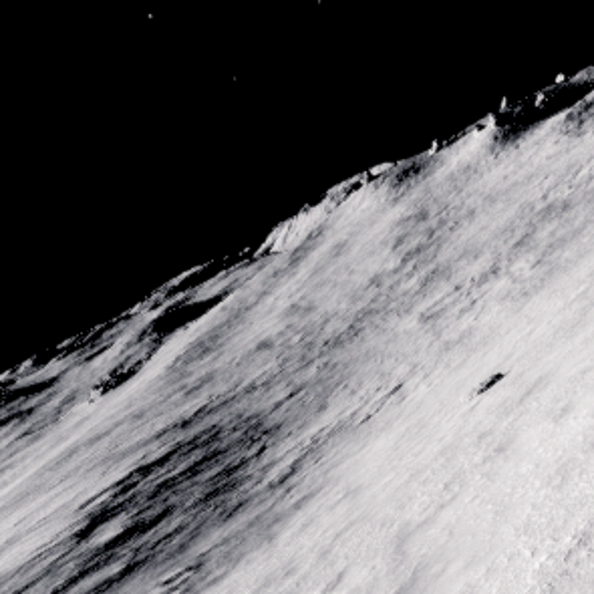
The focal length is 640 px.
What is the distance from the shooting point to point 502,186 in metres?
61.6

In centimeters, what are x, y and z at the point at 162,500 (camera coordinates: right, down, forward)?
(-483, 734, 2232)

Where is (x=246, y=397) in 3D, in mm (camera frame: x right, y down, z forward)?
(-3003, 6097, 37520)

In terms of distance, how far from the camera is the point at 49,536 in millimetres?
23873

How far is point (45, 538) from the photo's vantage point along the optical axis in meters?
23.8

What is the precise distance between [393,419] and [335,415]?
5.35m

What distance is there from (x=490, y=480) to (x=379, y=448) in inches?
291

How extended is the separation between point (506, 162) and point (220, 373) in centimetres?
4205

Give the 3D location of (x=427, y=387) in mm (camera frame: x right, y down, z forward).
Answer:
(4088, 2941, 20179)

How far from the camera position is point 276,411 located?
98.0ft

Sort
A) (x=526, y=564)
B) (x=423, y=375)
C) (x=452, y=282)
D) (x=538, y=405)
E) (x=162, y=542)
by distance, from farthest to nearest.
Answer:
(x=452, y=282)
(x=423, y=375)
(x=162, y=542)
(x=538, y=405)
(x=526, y=564)

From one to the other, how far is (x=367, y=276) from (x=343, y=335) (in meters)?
20.3

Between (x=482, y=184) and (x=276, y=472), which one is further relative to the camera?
(x=482, y=184)

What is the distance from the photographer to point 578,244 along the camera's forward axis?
88.7 feet

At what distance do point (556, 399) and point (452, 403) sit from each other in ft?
18.0

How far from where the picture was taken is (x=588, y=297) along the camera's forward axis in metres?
16.5

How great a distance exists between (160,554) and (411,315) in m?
23.8

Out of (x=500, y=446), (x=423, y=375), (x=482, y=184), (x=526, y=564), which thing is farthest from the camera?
(x=482, y=184)

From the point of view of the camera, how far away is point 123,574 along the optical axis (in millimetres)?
15925

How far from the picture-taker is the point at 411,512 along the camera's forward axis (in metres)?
9.77

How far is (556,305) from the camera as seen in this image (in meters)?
18.6

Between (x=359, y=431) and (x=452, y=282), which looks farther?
(x=452, y=282)
